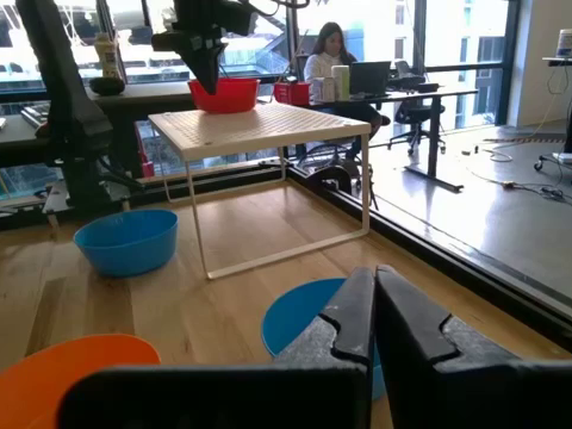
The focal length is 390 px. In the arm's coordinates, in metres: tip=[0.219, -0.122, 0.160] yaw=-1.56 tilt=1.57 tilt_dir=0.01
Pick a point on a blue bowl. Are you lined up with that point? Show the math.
Blue bowl: at (132, 256)
Spot straight below the gripper: below the image
Offset right in the image ≈ -0.253 m
Offset up in the image ≈ 0.304 m
Image right, in the arm's axes = (cos(yaw), sin(yaw)) = (cos(-1.56), sin(-1.56)) = (0.011, -1.000)
Image up, in the arm's axes = (-sin(yaw), cos(yaw)) = (1.000, 0.011)
Move = offset right × image right + offset up × image up = -0.253 × (0.011, -1.000) + 0.304 × (1.000, 0.011) = (0.301, 0.256) m
Goal = tip + move = (0.219, -0.122) + (0.301, 0.256) = (0.520, 0.134) m
Distance to move = √(0.301² + 0.256²) = 0.395 m
Lined up (within 0.02 m)? 0.395 ≥ 0.02, so no
